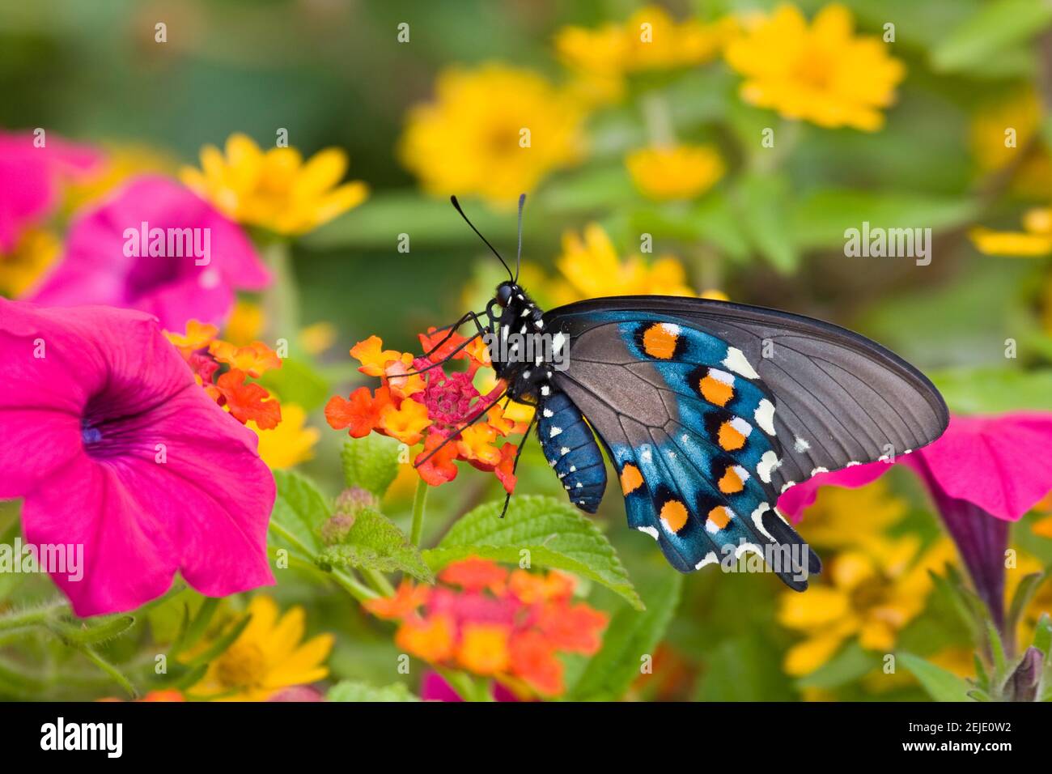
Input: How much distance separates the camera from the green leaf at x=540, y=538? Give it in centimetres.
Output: ~22.2 cm
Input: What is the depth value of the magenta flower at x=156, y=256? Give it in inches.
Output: ~11.4 in
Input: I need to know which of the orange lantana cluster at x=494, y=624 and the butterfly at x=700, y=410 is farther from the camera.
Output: the butterfly
